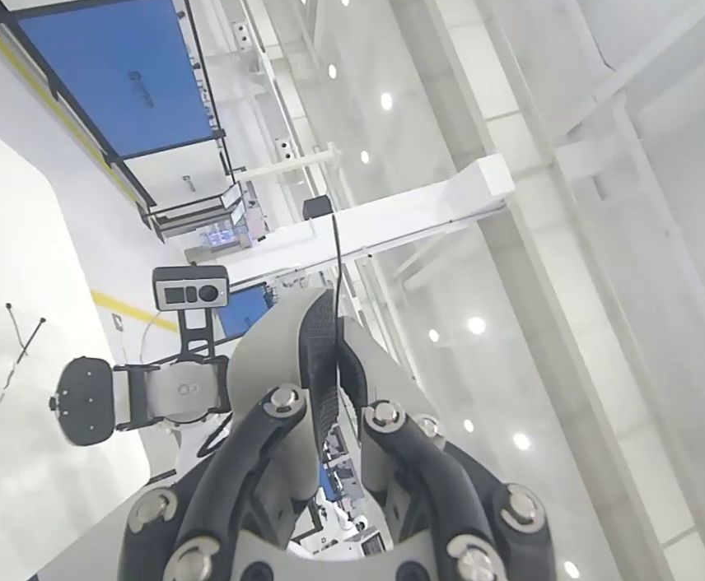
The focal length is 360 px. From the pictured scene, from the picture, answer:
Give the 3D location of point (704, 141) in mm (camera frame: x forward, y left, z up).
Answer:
(2302, -2031, 861)

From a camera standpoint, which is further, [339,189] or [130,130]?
[339,189]

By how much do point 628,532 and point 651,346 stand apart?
1.60m

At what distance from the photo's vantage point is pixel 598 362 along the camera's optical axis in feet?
9.62

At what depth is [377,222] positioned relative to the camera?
305.7 centimetres

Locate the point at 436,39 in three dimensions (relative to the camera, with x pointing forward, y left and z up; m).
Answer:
(3.516, -0.760, 2.312)

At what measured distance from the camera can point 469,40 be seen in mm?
3159

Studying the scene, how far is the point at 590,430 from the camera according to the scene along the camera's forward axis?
10.590ft

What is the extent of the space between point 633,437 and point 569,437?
612mm

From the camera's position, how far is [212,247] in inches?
143.22

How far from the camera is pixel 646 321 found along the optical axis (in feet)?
9.43

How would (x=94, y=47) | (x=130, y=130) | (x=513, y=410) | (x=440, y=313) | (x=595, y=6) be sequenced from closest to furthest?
(x=94, y=47), (x=130, y=130), (x=595, y=6), (x=513, y=410), (x=440, y=313)

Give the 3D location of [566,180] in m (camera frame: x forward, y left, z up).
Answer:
(3.111, -1.708, 0.880)

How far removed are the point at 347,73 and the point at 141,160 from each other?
9.728 ft

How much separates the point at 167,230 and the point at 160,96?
1.30 metres

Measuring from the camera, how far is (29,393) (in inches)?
15.77

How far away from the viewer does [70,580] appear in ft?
3.40

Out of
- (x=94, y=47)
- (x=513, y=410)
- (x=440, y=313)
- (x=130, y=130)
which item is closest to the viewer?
(x=94, y=47)

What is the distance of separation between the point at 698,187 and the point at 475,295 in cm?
192.1

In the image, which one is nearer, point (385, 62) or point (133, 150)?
point (133, 150)

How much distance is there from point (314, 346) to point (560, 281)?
10.856 ft

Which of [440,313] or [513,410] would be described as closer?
[513,410]

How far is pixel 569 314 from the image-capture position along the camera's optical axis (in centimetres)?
295.3
